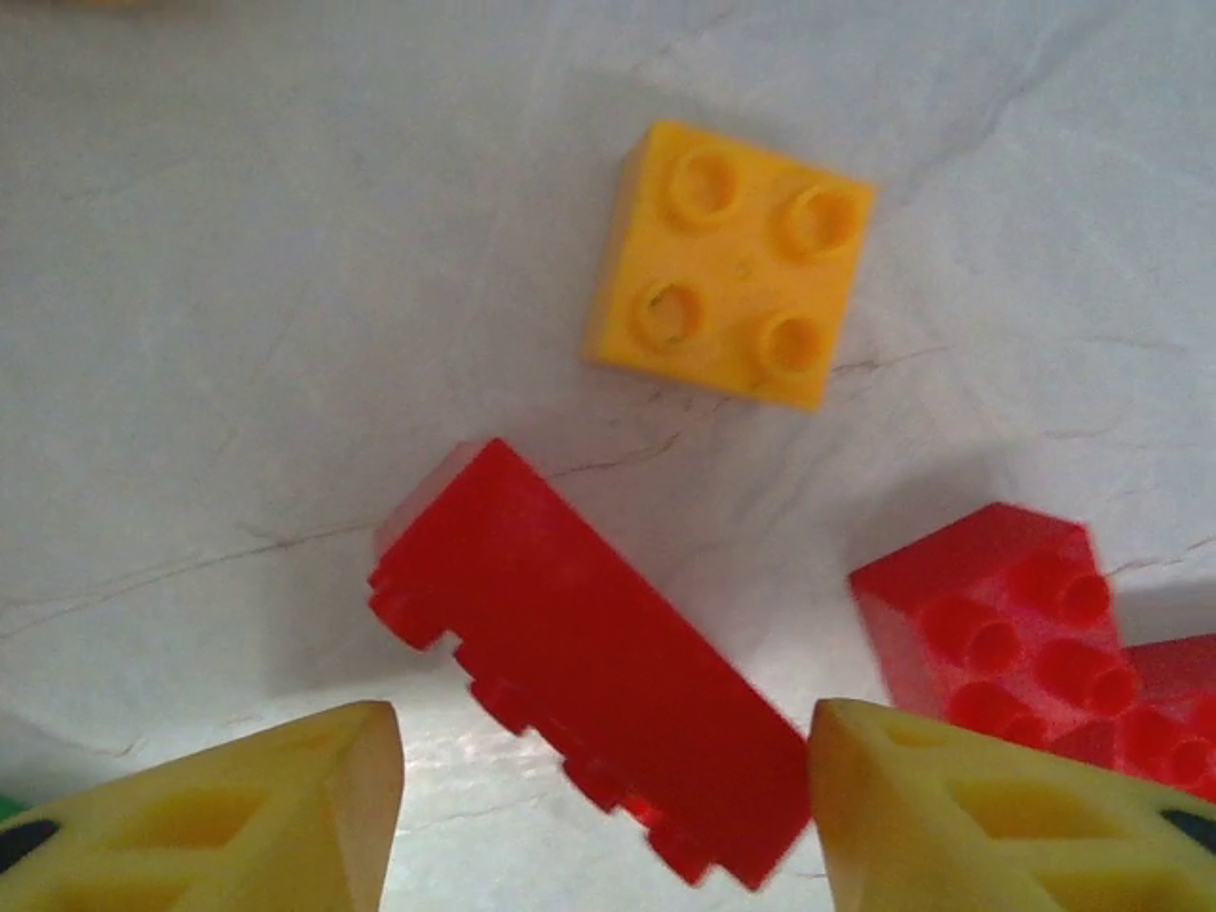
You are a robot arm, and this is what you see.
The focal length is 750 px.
**Question:** What would you say the width of the long red brick is, in millimeters? Roughly is fine.
**Answer:** Just about 22 mm.

**Question:** What's the depth to the long red brick, in millimeters? Roughly is fine.
**Answer:** Roughly 87 mm.

